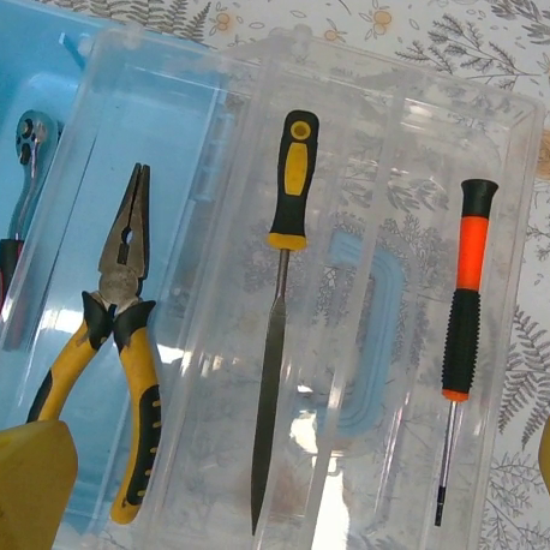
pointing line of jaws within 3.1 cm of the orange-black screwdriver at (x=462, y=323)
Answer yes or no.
no
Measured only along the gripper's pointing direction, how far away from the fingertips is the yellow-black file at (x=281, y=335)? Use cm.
roughly 9.3 cm
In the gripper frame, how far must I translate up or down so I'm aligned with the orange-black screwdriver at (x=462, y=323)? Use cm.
3.5 cm down
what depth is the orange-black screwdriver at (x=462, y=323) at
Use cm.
roughly 19.6 cm
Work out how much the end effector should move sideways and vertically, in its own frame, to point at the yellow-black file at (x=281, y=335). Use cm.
0.9 cm left and 3.8 cm down
